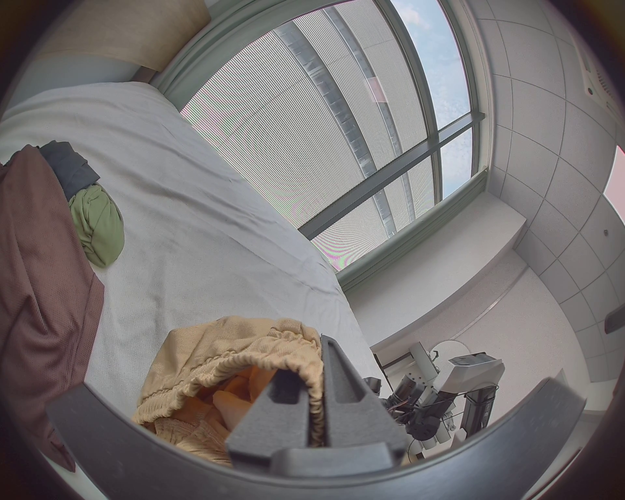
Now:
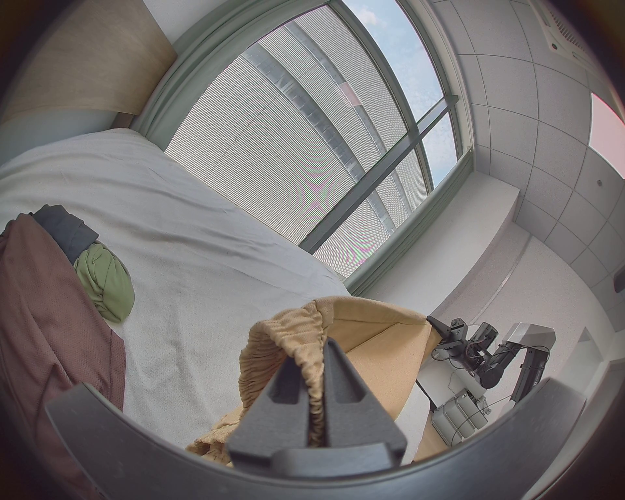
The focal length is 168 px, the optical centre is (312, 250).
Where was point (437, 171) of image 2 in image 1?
[449, 184]
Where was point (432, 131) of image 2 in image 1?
[452, 142]
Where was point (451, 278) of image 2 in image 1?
[441, 291]
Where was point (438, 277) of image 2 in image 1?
[429, 288]
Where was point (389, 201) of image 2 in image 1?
[395, 204]
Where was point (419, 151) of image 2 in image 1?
[435, 160]
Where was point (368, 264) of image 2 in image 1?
[362, 262]
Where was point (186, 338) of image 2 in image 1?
[169, 294]
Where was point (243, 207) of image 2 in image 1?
[249, 181]
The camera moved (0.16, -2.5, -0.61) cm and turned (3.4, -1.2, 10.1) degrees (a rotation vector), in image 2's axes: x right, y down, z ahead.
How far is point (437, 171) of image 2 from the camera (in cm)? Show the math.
Same point in image 1: (449, 184)
Lens distortion: too large to triangulate
Depth ≈ 168.8 cm
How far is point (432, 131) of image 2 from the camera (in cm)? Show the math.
Same point in image 1: (452, 142)
Lens distortion: too large to triangulate
Depth ≈ 135.9 cm
